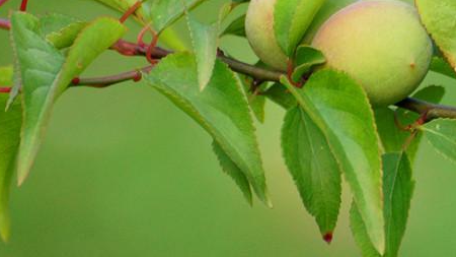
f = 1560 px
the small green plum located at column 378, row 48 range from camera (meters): 0.430
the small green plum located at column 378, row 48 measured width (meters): 0.031
